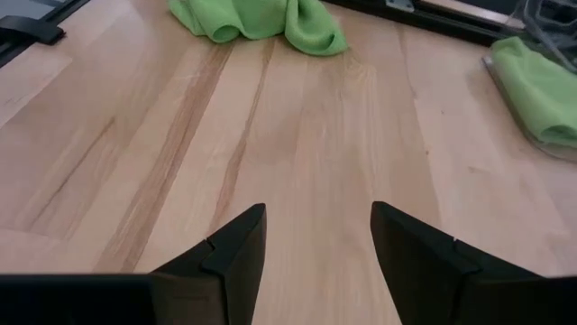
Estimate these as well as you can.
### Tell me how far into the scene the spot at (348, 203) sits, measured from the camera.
roughly 25.2 cm

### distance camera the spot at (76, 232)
roughly 19.2 cm

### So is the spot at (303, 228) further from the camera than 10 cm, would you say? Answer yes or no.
yes

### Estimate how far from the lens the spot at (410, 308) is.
roughly 7.8 cm

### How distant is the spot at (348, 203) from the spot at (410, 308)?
roughly 17.5 cm

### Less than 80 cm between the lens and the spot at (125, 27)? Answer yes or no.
yes

